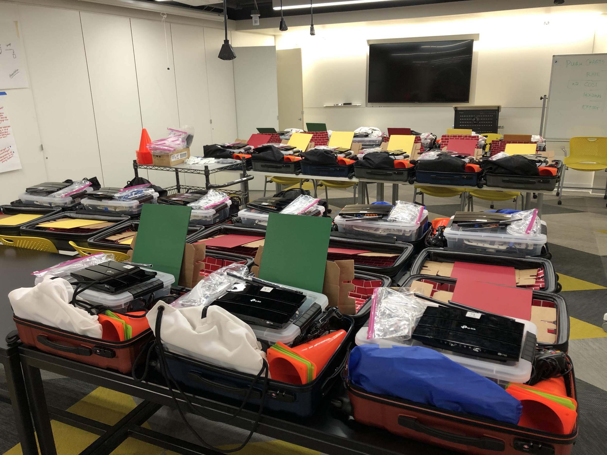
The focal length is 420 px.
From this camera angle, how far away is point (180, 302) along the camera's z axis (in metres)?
1.21

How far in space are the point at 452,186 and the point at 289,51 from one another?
5710 mm

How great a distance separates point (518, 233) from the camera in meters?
1.73

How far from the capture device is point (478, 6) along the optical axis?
673 cm

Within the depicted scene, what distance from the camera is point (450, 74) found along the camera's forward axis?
7.43 meters

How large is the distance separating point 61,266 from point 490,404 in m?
1.47

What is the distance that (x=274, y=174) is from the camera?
3.80 m

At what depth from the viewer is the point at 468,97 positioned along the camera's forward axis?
7.44 metres

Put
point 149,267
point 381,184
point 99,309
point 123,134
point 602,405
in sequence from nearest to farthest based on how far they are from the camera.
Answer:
point 99,309, point 149,267, point 602,405, point 381,184, point 123,134

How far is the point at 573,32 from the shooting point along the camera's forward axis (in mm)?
6562

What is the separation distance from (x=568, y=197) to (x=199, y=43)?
6.17 m

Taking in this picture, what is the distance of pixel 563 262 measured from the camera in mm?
3812

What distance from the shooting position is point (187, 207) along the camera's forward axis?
151 cm

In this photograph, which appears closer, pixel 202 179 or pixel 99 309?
pixel 99 309

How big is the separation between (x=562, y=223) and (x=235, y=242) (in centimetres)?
450

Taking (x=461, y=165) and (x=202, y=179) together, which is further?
(x=202, y=179)

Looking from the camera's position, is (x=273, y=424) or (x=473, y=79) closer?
(x=273, y=424)

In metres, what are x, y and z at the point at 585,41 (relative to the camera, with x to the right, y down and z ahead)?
(4.40, -2.90, 6.54)

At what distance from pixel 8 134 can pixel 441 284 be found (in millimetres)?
4609

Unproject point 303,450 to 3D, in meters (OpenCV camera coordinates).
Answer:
(0.00, 0.97, 1.83)

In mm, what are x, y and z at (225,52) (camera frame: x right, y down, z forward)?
(-747, -1684, 4039)

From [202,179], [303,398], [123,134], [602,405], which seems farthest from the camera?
[202,179]

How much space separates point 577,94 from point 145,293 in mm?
6917
